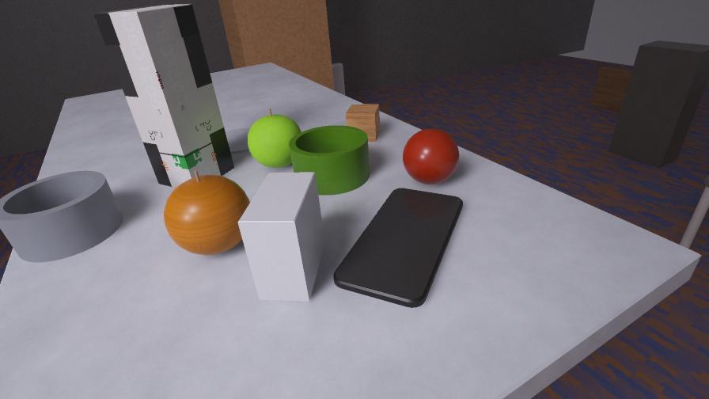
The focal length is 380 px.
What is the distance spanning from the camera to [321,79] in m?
2.319

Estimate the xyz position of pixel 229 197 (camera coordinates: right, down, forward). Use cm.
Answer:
(-10.6, -0.2, 32.6)

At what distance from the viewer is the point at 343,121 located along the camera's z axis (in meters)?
0.633

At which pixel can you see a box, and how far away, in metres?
(284,236), 0.262 metres

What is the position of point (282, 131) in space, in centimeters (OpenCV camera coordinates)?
(-8.7, -8.1, 46.2)

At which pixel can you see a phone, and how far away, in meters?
[401,248], 0.328 meters

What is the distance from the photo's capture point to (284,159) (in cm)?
47.4

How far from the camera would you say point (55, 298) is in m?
0.317

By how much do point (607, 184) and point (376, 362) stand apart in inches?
89.62

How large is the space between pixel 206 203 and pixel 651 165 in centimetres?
263.3

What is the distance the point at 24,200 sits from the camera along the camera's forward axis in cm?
38.9

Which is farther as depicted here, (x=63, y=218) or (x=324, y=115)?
(x=324, y=115)

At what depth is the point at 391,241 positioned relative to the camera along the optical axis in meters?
0.337

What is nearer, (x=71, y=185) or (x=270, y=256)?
(x=270, y=256)

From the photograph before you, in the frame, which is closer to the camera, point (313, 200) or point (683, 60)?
point (313, 200)

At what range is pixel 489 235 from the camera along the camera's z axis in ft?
1.140

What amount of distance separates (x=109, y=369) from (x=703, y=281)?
1892mm

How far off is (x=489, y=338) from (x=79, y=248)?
0.373 meters

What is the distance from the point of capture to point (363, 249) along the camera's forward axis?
33.0 cm
